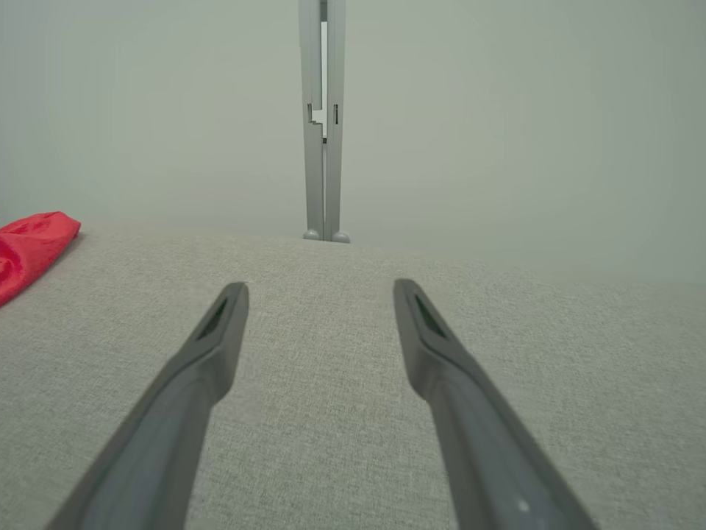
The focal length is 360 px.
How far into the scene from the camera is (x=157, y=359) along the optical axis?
261 mm

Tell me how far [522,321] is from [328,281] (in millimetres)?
179

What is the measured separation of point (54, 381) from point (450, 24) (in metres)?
0.712

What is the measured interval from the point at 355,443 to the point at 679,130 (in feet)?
2.476

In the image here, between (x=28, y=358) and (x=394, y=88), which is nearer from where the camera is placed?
(x=28, y=358)

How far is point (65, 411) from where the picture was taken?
0.219 metres

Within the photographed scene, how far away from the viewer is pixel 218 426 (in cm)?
21.9

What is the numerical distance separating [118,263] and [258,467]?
30.7 centimetres

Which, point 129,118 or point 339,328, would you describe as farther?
point 129,118

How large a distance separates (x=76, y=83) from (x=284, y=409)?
2.951ft

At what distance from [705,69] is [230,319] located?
82.7 cm

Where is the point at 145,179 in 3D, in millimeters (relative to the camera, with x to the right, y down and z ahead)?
(-496, -206, 814)

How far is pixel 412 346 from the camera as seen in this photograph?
0.091 metres

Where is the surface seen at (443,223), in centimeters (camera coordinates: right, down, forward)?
(18.3, -8.4, 77.1)

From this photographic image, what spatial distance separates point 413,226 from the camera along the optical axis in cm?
78.3

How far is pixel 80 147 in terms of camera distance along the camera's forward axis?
0.794 meters

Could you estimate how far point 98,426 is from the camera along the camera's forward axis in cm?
21.3

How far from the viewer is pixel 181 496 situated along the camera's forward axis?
0.195 feet

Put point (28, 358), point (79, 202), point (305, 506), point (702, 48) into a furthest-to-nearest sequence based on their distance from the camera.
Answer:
point (79, 202)
point (702, 48)
point (28, 358)
point (305, 506)

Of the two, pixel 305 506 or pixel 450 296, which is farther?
pixel 450 296

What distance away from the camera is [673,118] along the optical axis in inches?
24.90

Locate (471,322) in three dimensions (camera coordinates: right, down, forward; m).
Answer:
(0.100, 0.049, 0.326)

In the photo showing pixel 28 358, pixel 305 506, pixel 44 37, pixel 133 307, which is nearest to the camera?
pixel 305 506
